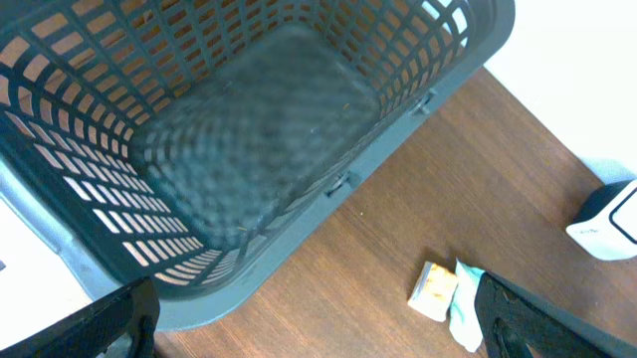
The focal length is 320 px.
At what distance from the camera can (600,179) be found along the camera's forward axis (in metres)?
0.614

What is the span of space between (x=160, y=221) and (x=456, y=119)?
51.8cm

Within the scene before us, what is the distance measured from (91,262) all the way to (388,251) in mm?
419

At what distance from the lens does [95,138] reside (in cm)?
39.7

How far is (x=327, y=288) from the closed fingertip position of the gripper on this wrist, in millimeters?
424

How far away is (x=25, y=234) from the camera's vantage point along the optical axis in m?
0.449

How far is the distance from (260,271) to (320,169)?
0.302 metres

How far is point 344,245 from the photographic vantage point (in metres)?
0.515

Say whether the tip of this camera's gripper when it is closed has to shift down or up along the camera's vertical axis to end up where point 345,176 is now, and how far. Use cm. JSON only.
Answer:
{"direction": "up", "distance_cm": 3.6}

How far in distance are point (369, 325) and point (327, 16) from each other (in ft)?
1.609

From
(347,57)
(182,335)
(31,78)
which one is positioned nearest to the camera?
(31,78)

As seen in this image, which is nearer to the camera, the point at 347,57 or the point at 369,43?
the point at 369,43

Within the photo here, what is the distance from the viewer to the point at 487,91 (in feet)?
2.040

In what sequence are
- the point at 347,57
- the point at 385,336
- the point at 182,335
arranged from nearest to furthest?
the point at 182,335, the point at 385,336, the point at 347,57

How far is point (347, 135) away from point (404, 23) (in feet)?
0.615

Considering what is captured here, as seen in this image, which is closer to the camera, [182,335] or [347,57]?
[182,335]

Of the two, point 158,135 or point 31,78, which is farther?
point 158,135

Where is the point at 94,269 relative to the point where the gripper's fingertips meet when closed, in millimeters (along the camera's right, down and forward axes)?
(-136, 21, 100)

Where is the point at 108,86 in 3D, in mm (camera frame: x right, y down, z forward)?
(-250, -112, 381)

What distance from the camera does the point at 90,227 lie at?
21.3 cm

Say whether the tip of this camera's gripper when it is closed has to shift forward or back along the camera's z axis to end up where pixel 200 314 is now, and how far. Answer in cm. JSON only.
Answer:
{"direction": "forward", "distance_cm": 11.7}

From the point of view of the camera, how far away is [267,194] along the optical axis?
1.612 ft

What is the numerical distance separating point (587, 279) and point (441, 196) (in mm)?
302

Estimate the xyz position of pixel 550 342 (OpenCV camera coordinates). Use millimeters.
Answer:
(47, 33, 65)

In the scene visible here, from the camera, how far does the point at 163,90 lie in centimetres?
45.8

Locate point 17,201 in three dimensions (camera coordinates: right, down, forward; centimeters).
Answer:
(-18.3, 1.3, 19.4)

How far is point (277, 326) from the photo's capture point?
476mm
